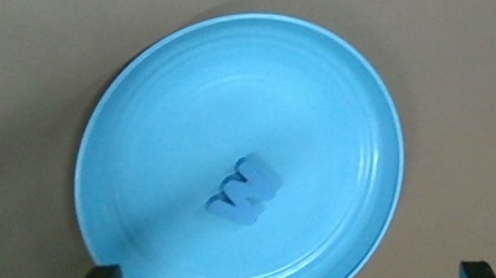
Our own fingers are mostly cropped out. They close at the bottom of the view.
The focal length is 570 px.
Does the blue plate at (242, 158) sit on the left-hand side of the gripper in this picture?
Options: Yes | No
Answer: Yes
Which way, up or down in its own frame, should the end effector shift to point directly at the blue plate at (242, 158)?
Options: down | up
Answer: down
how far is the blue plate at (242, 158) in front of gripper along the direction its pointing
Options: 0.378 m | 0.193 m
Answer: 0.193 m
